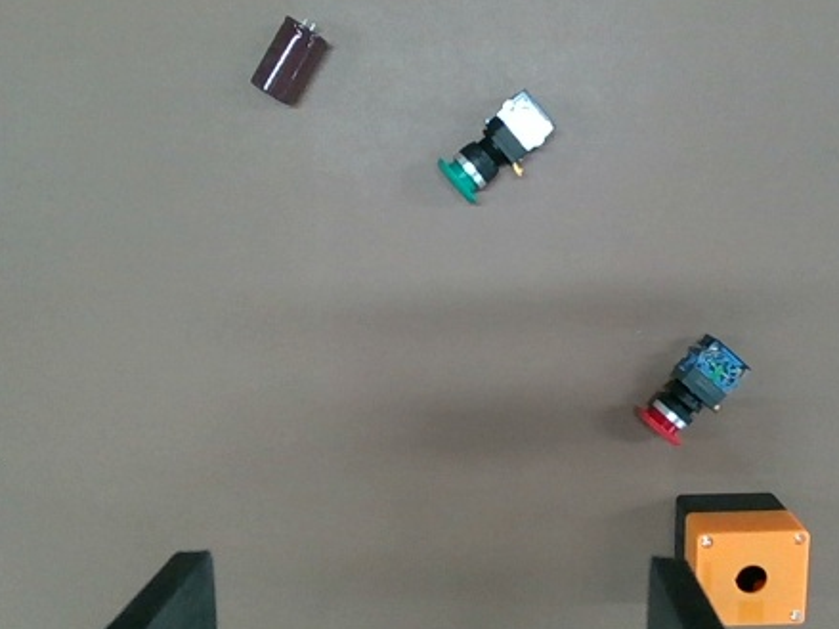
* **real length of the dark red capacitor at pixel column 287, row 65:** 5 centimeters
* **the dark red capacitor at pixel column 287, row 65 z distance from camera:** 49 centimeters
